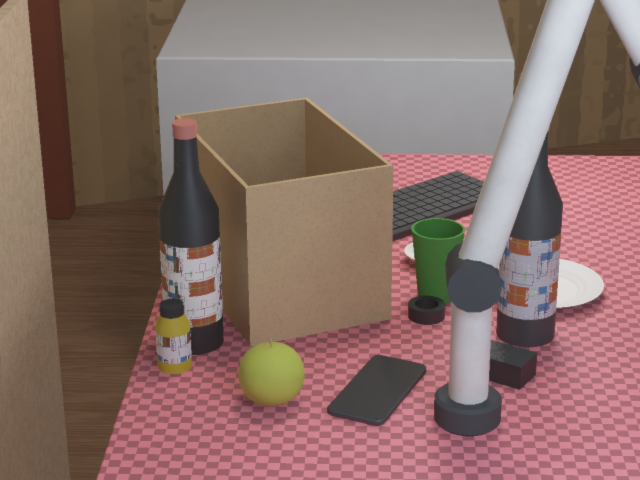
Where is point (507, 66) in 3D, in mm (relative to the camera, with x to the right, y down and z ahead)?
(382, -353, 2958)

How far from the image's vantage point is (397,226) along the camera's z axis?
2190mm

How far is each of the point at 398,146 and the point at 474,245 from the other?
145.7 cm

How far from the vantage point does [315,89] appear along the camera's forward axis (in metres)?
2.996

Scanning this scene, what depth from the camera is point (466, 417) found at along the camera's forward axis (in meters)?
1.660

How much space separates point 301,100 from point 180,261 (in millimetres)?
404

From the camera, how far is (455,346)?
65.02 inches

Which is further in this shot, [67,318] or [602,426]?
[67,318]

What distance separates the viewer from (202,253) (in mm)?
1805

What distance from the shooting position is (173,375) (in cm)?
181.0

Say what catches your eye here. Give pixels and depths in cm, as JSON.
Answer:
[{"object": "phone", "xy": [377, 390], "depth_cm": 175.6}]

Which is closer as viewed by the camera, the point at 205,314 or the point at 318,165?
the point at 205,314

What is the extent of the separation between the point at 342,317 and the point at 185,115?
0.376 m

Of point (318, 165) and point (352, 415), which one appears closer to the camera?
point (352, 415)

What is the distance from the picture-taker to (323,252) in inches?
73.51

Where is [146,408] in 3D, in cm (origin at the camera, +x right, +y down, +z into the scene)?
(-20.7, 20.1, 173.6)

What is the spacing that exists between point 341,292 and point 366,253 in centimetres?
6.1

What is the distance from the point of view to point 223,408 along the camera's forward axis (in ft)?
5.693
